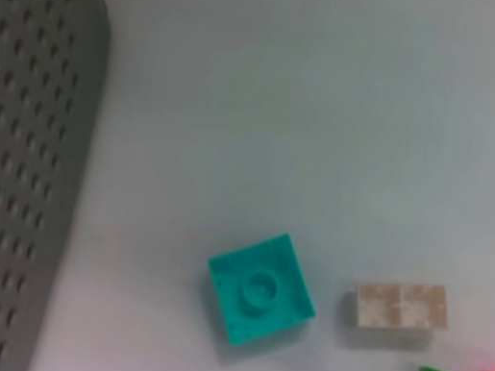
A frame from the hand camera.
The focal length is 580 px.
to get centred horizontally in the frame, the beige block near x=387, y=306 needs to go left.
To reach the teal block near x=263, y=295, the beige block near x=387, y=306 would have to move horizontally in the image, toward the left.
